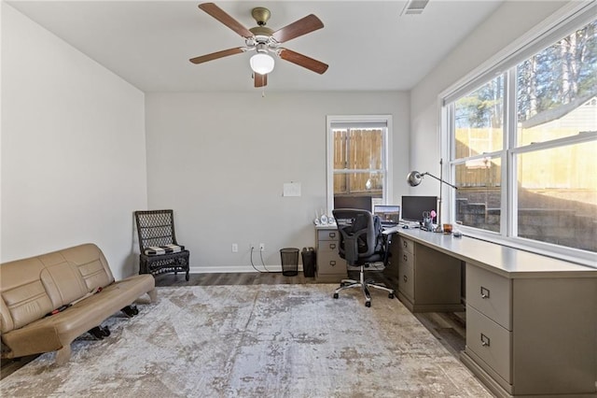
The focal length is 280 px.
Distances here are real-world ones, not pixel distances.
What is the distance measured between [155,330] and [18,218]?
4.80ft

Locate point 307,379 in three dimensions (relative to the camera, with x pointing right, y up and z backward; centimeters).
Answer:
(6, -116, -183)

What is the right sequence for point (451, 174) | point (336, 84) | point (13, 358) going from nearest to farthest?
1. point (13, 358)
2. point (451, 174)
3. point (336, 84)

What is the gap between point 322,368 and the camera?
193 centimetres

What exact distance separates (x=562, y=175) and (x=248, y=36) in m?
2.52

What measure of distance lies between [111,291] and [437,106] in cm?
410

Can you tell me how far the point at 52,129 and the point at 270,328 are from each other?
276 centimetres

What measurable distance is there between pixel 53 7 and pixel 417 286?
4.05 meters

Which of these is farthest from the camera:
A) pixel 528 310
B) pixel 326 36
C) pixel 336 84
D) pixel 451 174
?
pixel 336 84

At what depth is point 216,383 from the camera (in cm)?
180

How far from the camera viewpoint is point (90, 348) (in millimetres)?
2242

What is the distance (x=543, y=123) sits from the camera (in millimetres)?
2078

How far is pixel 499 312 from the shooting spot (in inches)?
65.4

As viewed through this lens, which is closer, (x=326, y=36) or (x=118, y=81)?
(x=326, y=36)

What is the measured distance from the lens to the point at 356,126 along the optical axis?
4406 mm

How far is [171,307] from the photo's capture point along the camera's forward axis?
3.02 m

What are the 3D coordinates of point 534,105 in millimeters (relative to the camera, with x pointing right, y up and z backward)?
(1797, 715, -2158)

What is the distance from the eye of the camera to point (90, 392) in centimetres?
173

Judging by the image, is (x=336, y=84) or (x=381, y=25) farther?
(x=336, y=84)

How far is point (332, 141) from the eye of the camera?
4.36m

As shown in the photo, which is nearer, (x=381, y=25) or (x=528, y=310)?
(x=528, y=310)

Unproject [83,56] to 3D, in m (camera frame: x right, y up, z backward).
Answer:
(-2.35, 1.55, -3.09)

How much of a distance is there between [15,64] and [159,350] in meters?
2.60
